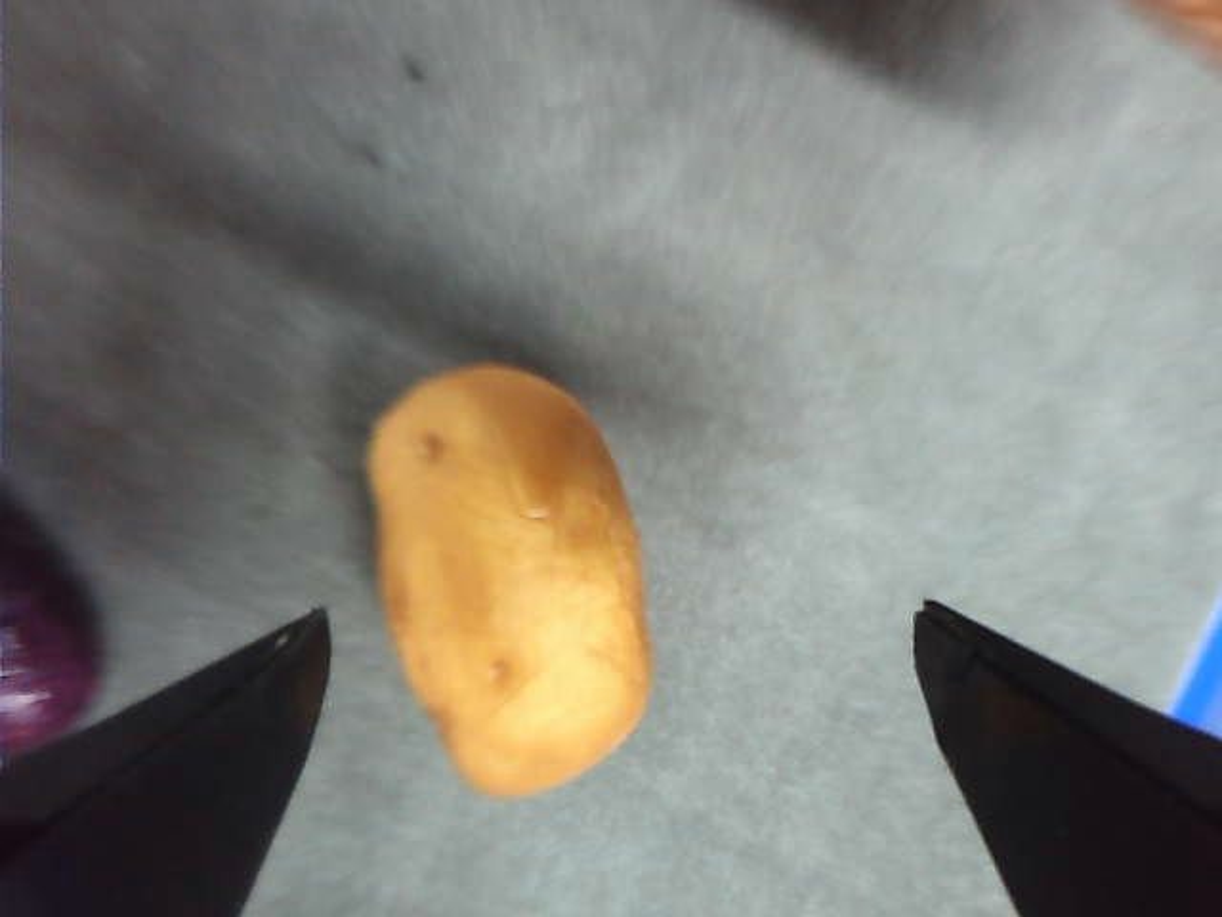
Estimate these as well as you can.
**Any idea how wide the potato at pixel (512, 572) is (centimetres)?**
5.6 cm wide.

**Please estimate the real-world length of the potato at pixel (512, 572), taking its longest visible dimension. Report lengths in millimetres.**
It's about 91 mm long.

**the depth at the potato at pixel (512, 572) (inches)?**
Its depth is about 6.9 in.

